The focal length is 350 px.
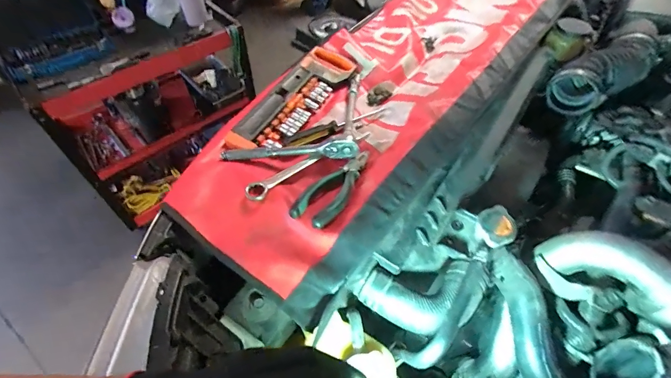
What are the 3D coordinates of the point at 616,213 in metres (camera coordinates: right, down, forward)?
(0.391, 0.034, 0.489)

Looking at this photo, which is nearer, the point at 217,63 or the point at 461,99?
the point at 461,99

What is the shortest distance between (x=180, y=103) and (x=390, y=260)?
1.282 metres

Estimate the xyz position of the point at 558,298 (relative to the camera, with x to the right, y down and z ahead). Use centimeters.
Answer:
(28.8, 14.1, 45.6)

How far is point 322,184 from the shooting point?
46.9 centimetres

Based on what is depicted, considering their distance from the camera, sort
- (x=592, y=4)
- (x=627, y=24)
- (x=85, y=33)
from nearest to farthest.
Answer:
(x=627, y=24) → (x=592, y=4) → (x=85, y=33)

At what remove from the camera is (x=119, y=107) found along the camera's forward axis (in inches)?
56.52

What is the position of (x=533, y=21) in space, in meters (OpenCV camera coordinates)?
(0.395, -0.333, 0.701)

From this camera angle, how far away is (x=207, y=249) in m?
0.430

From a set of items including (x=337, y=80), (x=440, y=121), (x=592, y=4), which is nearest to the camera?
(x=440, y=121)

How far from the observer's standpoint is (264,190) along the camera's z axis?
467mm

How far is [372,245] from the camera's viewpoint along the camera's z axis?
39.8cm

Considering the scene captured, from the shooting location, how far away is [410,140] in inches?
19.94

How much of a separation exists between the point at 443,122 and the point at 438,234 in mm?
169

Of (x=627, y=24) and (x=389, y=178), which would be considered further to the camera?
(x=627, y=24)

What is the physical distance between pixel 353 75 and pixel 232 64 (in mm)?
930

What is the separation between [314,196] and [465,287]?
21.0 cm

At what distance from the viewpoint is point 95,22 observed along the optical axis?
1.177 meters

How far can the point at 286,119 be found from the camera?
56.4cm

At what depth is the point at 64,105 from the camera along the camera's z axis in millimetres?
1223

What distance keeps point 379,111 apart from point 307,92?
0.416 feet

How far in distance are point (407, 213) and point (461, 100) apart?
23.4 cm

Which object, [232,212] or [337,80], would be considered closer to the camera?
[232,212]
